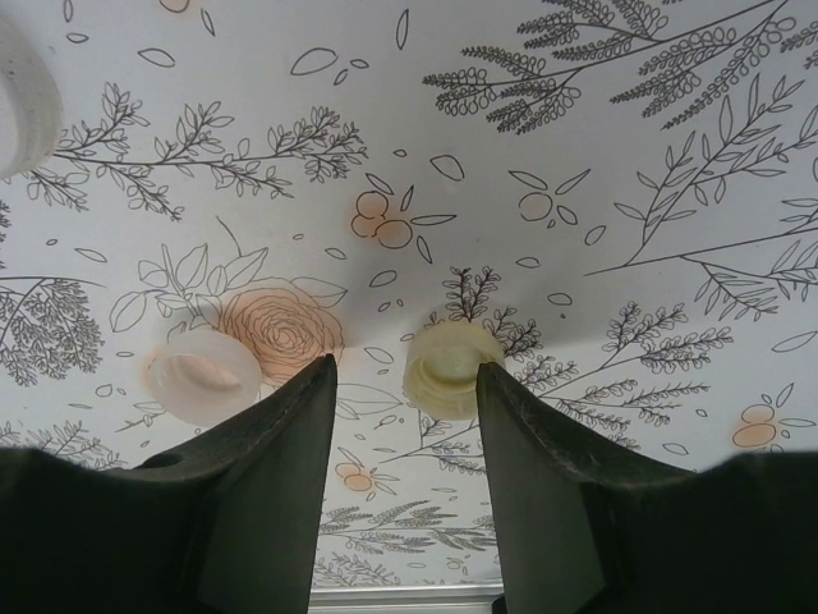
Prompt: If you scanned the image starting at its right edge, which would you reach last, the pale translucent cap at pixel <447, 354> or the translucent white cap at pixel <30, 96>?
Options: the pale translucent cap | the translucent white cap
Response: the translucent white cap

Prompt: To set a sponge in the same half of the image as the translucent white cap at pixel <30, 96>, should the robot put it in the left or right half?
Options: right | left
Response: left

